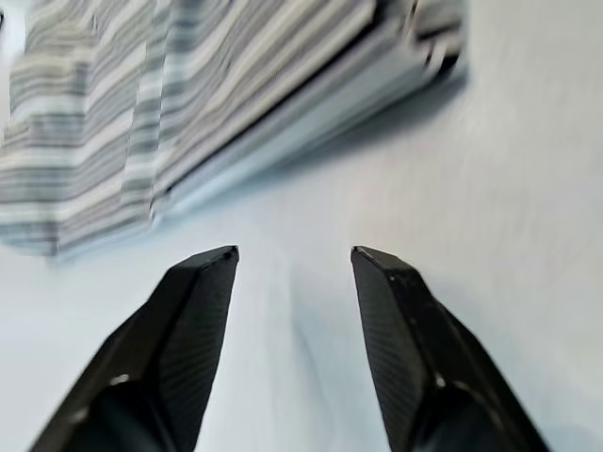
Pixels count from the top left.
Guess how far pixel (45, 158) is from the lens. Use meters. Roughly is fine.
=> 0.25 meters.
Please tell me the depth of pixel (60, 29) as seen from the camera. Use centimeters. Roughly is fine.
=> 28 centimeters.
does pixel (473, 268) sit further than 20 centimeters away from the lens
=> No.
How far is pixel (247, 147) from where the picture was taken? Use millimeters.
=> 133 millimeters.
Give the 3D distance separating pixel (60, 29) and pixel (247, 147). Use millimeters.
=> 314 millimeters.
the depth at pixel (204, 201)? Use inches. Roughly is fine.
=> 7 inches.
